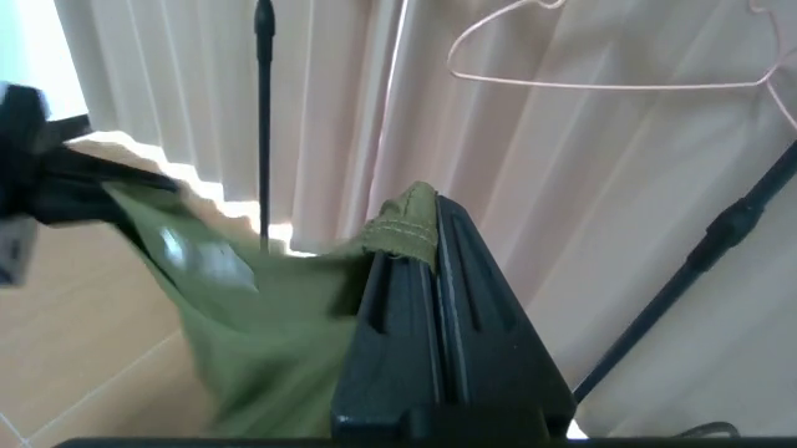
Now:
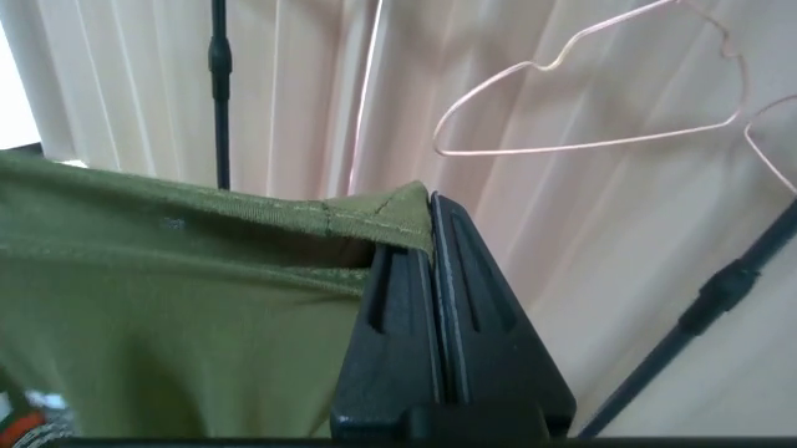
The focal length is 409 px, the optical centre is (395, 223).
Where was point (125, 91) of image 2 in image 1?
[167, 58]
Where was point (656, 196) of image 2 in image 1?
[678, 152]
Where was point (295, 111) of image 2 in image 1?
[329, 74]
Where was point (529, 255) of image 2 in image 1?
[551, 213]
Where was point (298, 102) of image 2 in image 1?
[332, 65]
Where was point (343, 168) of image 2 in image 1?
[373, 130]
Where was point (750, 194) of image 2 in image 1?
[772, 149]
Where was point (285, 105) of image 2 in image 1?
[320, 68]
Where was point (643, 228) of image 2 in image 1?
[663, 185]
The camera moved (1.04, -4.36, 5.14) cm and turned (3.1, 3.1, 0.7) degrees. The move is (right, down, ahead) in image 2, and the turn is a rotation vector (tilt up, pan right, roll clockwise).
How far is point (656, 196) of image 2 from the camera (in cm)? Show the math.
Match in image 1: (678, 152)
Lens distortion: small
With the camera's turn undone = (678, 152) rotated by (-3.1, -3.1, -0.7) degrees = (644, 173)
Disparity in y = 173 - 196 = -23 px
Pixels from centre = 173 - 223 = -50 px
Depth = (focal length * move down - pixels from centre * move ahead) / disparity = (409 * (-4.36) - (-50) * 5.14) / (-23) = (-1783.24 - (-257)) / (-23) = -1526.24 / (-23) = 66.4 cm
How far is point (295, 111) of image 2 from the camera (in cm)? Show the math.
Match in image 1: (329, 74)
Lens distortion: small
With the camera's turn undone = (329, 74) rotated by (-3.1, -3.1, -0.7) degrees = (306, 98)
Disparity in y = 98 - 111 = -13 px
Pixels from centre = 98 - 223 = -125 px
Depth = (focal length * move down - pixels from centre * move ahead) / disparity = (409 * (-4.36) - (-125) * 5.14) / (-13) = (-1783.24 - (-642.5)) / (-13) = -1140.74 / (-13) = 87.7 cm
